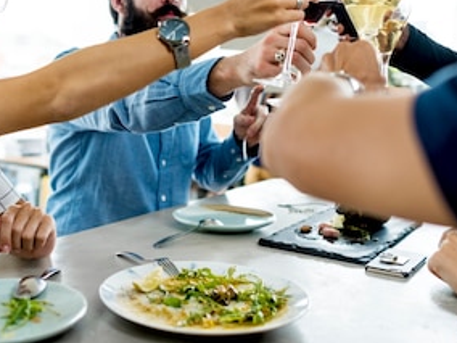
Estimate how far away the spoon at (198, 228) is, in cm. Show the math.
Opposite edges: (152, 243), (221, 225)
Actual size across the line of sight ≈ 16.0 cm
Apparent size = sqrt((221 - 152)^2 + (243 - 225)^2) = 71 px
Focal length ≈ 670 px
Depth = focal length * actual size / apparent size = 670 * 16.0 / 71 = 151.0 cm
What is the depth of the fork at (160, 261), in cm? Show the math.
Opposite edges: (116, 252), (180, 270)
Actual size across the line of sight ≈ 11.4 cm
Apparent size = sqrt((180 - 116)^2 + (270 - 252)^2) = 66 px
Depth = focal length * actual size / apparent size = 670 * 11.4 / 66 = 115.7 cm
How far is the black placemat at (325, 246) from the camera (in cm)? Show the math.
Opposite edges: (258, 241), (417, 225)
Actual size across the line of sight ≈ 33.3 cm
Apparent size = sqrt((417 - 258)^2 + (241 - 225)^2) = 160 px
Depth = focal length * actual size / apparent size = 670 * 33.3 / 160 = 139.4 cm
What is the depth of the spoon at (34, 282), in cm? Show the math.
Opposite edges: (16, 286), (61, 272)
Actual size across the line of sight ≈ 7.1 cm
Apparent size = sqrt((61 - 16)^2 + (286 - 272)^2) = 47 px
Depth = focal length * actual size / apparent size = 670 * 7.1 / 47 = 101.2 cm
